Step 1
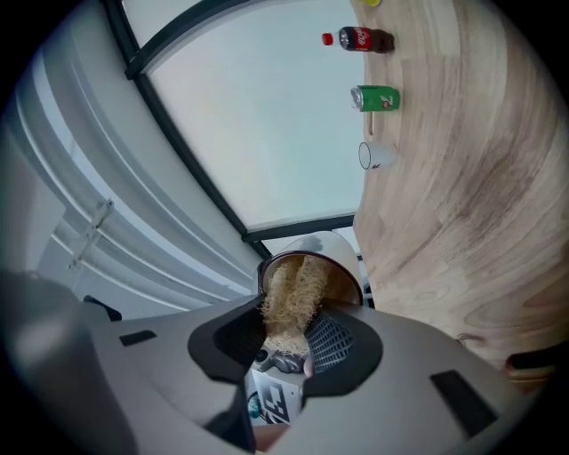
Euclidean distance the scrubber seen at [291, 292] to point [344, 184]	104 centimetres
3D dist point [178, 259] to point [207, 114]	99 centimetres
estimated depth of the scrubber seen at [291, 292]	10 centimetres
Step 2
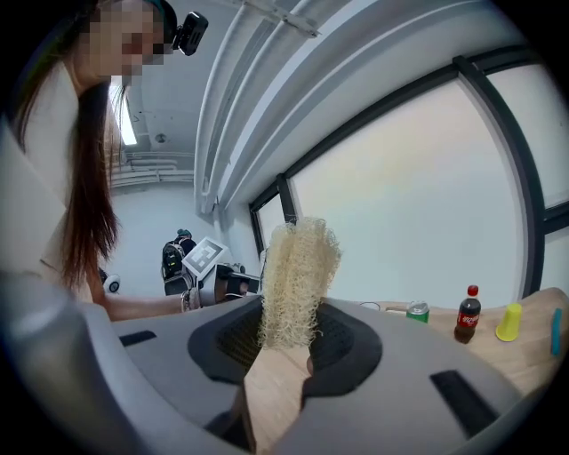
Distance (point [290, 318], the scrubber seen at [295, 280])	3 centimetres
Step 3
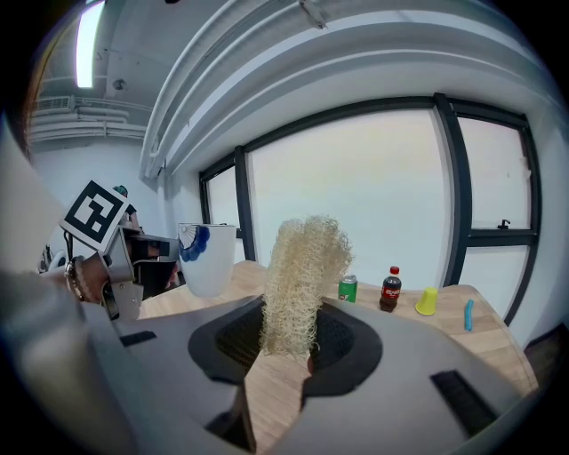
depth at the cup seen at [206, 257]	14 centimetres
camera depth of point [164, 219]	182 centimetres
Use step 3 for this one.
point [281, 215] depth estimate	112 centimetres
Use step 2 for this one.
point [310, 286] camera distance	9 centimetres
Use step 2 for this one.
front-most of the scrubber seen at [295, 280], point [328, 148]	the scrubber seen at [295, 280]
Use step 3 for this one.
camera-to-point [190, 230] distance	13 centimetres
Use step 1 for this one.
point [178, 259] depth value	82 centimetres
